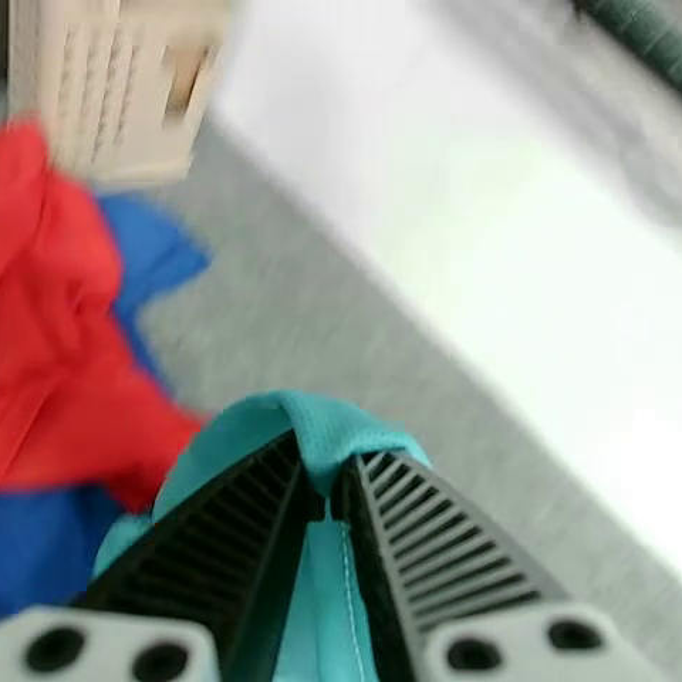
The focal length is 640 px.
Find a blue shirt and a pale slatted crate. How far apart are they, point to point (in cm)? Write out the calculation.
Blue shirt: at (154, 256), depth ≈ 48.5 cm
Pale slatted crate: at (118, 85), depth ≈ 44.6 cm
Difference in the image plane ≈ 11.3 cm
Depth difference = 48.5 - 44.6 = 3.9 cm
Total distance = √(difference in the image plane² + depth difference²) = √(11.3² + 3.9²) = 12.0 cm
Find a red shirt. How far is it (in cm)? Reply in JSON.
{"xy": [4, 327], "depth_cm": 36.7}
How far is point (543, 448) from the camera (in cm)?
58.8
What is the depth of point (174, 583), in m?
0.086
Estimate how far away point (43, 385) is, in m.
0.358
